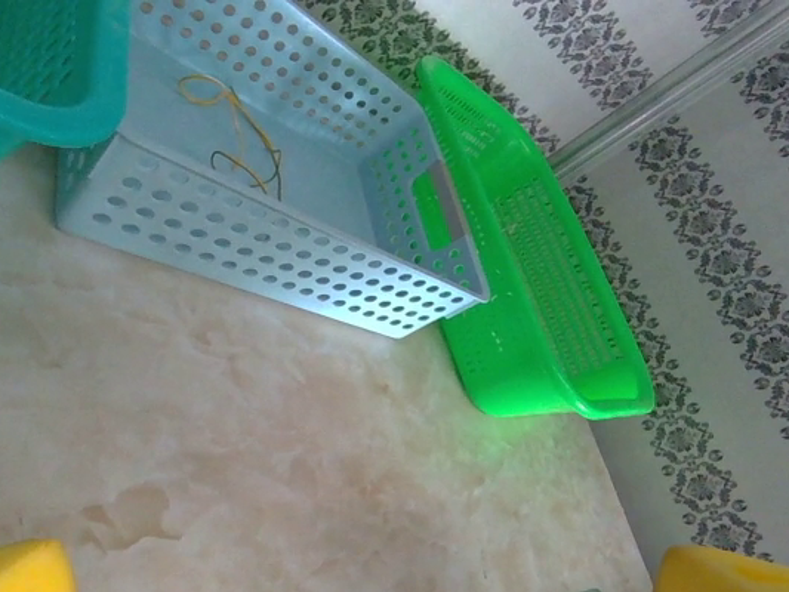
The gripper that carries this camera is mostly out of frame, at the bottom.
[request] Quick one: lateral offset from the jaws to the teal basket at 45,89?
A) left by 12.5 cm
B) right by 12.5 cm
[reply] A) left by 12.5 cm
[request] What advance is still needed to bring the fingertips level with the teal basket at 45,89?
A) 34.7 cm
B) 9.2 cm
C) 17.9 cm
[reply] C) 17.9 cm
